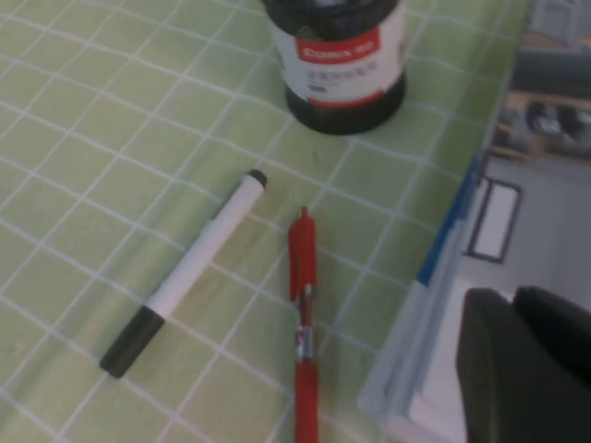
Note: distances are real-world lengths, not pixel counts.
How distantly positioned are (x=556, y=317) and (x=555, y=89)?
22.4cm

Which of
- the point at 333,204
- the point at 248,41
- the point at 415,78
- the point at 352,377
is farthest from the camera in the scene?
the point at 248,41

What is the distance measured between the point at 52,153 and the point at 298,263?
8.06 inches

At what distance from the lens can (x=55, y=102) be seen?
0.425m

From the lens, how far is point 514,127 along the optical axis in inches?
10.90

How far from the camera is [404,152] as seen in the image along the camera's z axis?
35.7 centimetres

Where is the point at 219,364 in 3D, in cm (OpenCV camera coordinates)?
(-3.7, 7.3, 30.0)

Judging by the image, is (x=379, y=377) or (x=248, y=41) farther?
(x=248, y=41)

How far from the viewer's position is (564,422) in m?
0.069

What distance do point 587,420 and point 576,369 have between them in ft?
0.066

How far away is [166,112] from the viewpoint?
1.327 ft

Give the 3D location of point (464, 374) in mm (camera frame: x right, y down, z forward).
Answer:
(35, 30, 113)

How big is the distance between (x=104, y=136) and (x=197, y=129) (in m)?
0.068

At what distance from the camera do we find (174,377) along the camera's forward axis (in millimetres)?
300

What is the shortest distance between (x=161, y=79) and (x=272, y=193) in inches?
5.52

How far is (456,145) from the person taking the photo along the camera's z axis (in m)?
0.352

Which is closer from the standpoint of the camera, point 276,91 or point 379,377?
point 379,377

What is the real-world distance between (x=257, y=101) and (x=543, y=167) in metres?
0.203

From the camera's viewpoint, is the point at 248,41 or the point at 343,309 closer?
the point at 343,309

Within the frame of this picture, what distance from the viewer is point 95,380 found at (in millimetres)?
306

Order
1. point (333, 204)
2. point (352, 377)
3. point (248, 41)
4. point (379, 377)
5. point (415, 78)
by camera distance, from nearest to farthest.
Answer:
1. point (379, 377)
2. point (352, 377)
3. point (333, 204)
4. point (415, 78)
5. point (248, 41)

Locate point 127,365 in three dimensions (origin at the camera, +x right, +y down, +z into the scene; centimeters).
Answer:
(-8.6, 7.5, 30.3)

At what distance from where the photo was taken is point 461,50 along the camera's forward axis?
0.392 m
